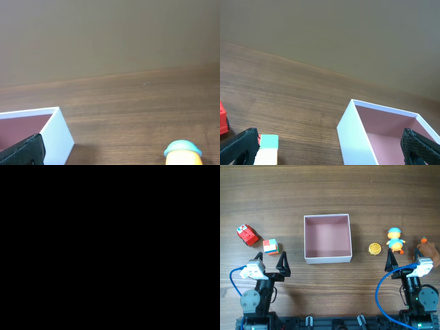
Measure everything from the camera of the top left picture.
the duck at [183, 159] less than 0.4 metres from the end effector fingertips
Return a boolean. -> True
